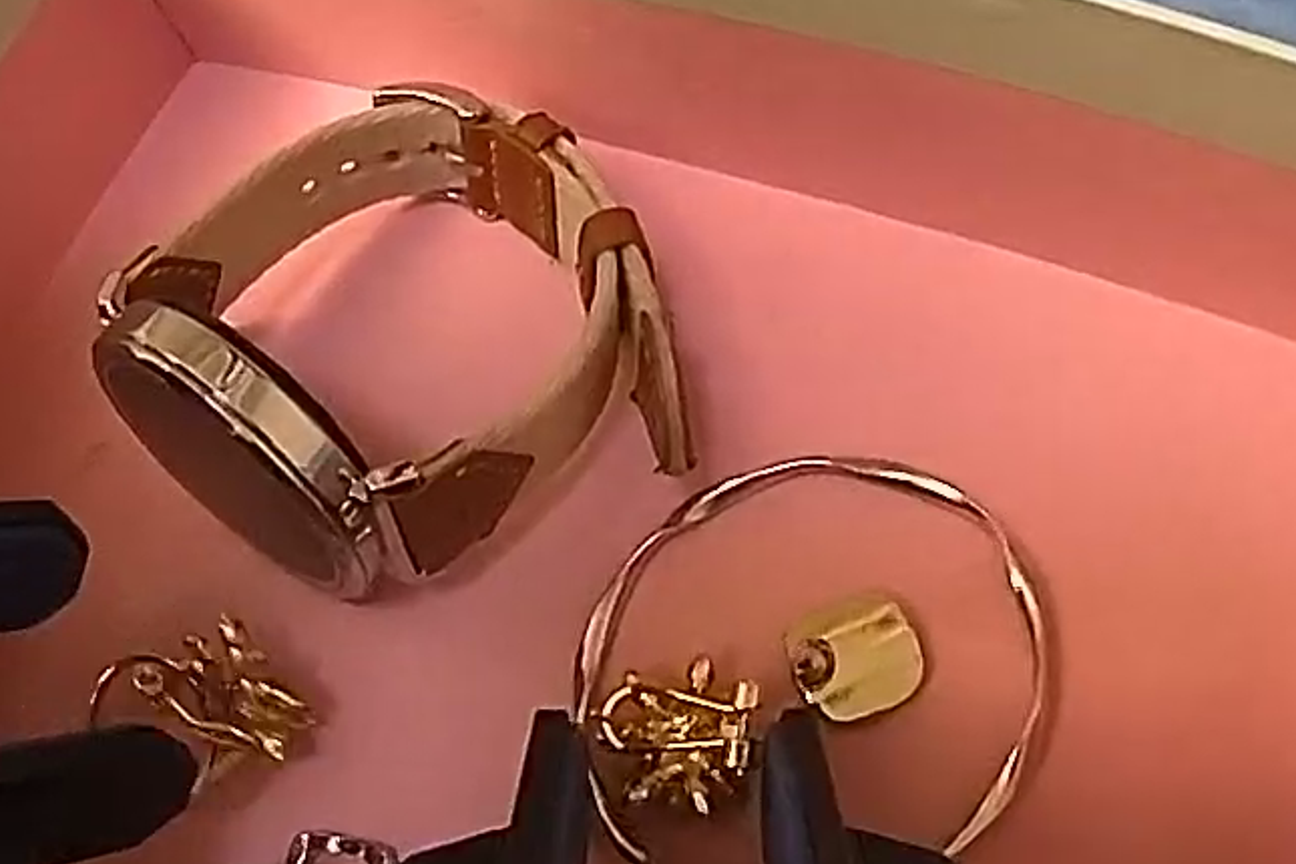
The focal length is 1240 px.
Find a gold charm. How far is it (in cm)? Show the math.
Pixel: (852, 658)
Edge pixels: (793, 681), (919, 639)
Apparent span = √((919 − 793)² + (681 − 639)²) = 133 px
True span ≈ 1.4 cm
Depth = focal length × true span ÷ apparent span = 1240 × 1.4 ÷ 133 = 13.1 cm
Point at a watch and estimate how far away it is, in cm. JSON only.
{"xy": [218, 412], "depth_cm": 11.5}
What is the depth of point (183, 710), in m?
0.138
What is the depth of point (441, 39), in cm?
15.3
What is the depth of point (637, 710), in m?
0.132
